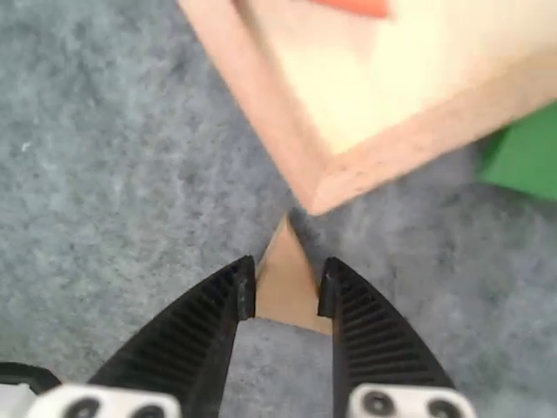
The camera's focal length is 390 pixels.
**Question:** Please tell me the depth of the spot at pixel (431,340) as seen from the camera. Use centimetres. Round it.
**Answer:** 15

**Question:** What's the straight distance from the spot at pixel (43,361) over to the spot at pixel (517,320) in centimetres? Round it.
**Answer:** 18

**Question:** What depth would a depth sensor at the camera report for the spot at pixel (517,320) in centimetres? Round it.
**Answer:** 14

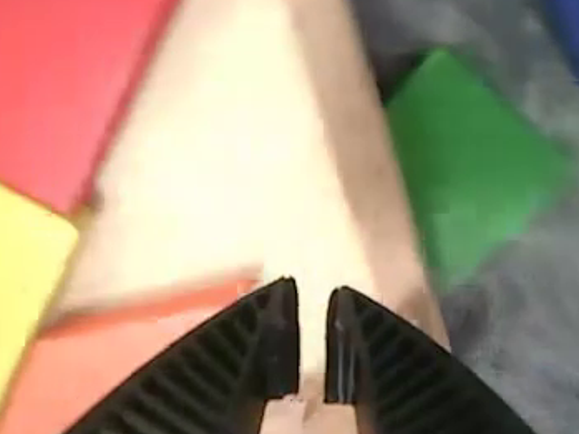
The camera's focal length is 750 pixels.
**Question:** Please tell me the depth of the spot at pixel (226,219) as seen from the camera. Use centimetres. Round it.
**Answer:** 16

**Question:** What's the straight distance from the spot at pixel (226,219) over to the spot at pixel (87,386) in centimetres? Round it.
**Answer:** 5

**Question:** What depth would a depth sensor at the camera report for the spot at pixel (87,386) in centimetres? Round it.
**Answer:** 17

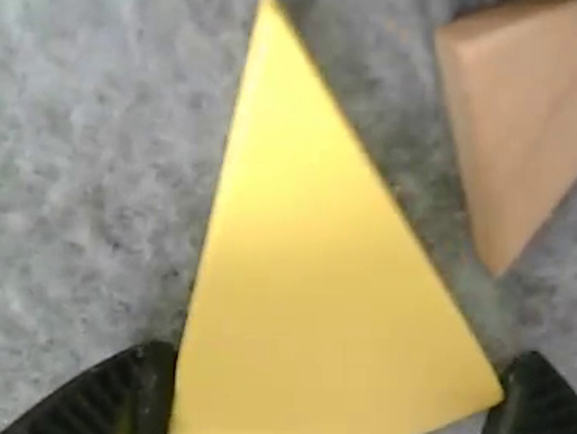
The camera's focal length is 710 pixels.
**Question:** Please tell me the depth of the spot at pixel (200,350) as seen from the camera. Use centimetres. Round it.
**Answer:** 11

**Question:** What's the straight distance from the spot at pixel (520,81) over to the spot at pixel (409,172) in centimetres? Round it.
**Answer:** 2

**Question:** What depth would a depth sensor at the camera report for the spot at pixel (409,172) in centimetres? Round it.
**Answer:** 11

